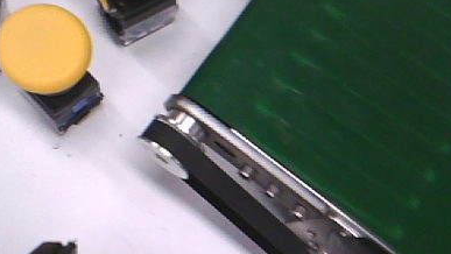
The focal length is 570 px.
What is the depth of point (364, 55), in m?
0.262
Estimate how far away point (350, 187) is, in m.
0.248
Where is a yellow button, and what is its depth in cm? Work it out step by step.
Pixel: (42, 47)
Edge pixels: (43, 4), (43, 93)
Apparent span = 93 - 4 = 89 px
Physical span ≈ 3.9 cm
Depth = focal length · physical span / apparent span = 570 · 3.9 / 89 = 25.0 cm
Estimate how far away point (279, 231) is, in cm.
25.1
